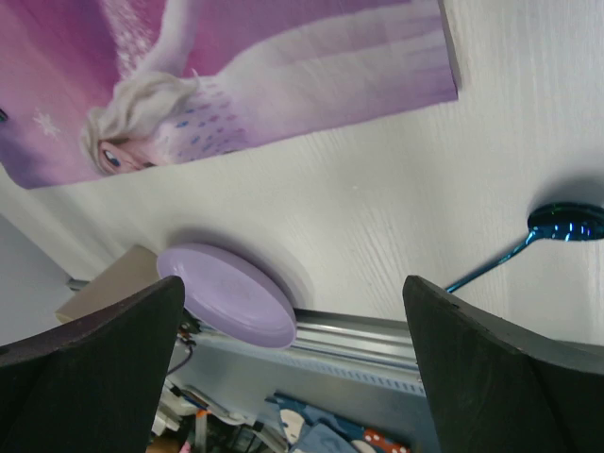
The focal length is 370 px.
**Figure out whether the dark blue spoon seen at (567, 222) lies left or right of the hand.
A. right B. left**
A

**What's the remaining forward stroke to the dark blue spoon seen at (567, 222)?
A. 28 millimetres B. 56 millimetres C. 7 millimetres D. 14 millimetres**
B

